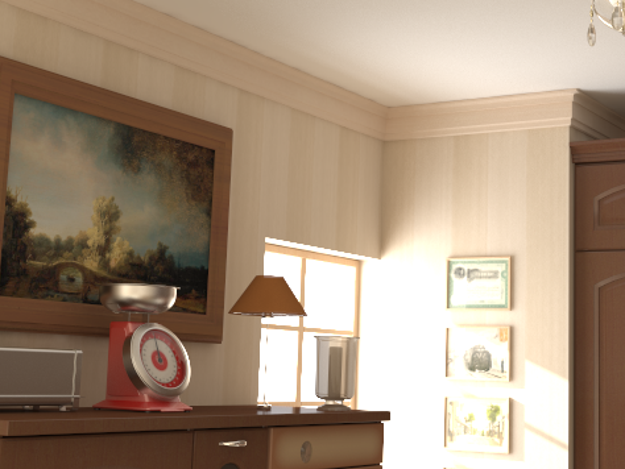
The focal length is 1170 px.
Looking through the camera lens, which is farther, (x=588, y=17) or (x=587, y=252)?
(x=587, y=252)

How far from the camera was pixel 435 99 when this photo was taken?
14.5ft

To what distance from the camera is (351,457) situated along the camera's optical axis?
3.44m

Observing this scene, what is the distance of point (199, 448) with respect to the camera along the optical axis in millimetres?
2878

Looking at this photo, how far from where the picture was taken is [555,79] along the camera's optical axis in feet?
13.3

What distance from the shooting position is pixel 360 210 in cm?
447

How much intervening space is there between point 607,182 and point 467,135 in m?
0.58

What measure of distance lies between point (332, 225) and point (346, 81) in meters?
0.53

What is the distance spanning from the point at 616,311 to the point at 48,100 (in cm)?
210

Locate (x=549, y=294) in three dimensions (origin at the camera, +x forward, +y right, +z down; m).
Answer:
(4.17, 0.85, 0.22)

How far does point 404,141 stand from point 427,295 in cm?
62

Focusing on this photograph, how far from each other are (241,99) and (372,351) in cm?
122

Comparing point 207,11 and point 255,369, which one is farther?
point 255,369

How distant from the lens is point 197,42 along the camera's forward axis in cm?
364

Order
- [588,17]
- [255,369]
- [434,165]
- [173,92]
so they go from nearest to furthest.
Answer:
[588,17] < [173,92] < [255,369] < [434,165]

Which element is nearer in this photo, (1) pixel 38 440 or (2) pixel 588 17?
(1) pixel 38 440

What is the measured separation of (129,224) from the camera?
3.37 m

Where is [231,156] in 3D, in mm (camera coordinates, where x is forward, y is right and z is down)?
(3747, -257, -251)

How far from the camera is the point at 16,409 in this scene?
2966 millimetres

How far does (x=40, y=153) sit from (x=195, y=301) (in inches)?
29.4

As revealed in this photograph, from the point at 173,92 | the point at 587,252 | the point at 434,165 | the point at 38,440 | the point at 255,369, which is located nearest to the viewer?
the point at 38,440

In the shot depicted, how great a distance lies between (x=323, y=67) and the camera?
4029 mm

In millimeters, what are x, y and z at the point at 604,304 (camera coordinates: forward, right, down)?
(4095, 1032, 250)
